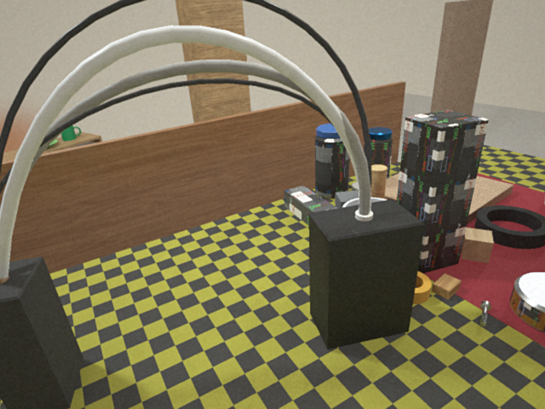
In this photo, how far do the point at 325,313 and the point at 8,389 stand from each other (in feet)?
1.10

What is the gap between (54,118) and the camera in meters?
0.28

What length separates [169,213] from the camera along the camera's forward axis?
932mm

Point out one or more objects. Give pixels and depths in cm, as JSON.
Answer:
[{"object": "cube", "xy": [477, 245], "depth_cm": 56.3}, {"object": "box", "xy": [440, 180], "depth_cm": 48.7}]

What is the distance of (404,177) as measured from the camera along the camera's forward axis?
1.768ft

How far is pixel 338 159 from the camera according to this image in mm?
748

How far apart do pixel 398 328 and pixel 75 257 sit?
736 millimetres

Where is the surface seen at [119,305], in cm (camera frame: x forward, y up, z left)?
(51.9, -14.7, 22.3)

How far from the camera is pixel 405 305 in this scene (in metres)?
0.43

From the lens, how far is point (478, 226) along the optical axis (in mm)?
642

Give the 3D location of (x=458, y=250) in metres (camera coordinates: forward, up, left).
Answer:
(0.557, -0.069, -0.274)

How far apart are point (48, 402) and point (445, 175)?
531mm

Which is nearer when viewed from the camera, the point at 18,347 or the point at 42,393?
the point at 18,347

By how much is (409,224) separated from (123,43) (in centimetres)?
31.2

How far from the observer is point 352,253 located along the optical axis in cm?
38.0

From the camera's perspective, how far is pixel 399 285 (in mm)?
416
